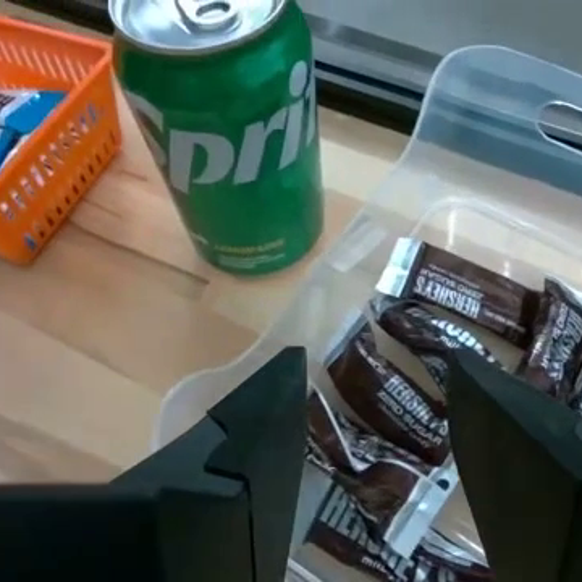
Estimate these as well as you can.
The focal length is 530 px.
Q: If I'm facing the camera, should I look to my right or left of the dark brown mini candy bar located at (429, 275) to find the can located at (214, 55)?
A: Right.
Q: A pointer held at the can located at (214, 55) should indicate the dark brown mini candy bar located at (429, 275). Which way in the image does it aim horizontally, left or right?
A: Right.
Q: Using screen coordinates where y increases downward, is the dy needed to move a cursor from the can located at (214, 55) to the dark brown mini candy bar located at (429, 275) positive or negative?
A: Positive.
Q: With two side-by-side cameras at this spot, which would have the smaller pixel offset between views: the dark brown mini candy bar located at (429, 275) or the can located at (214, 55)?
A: The dark brown mini candy bar.
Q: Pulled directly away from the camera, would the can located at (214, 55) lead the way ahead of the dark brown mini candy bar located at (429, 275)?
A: No.
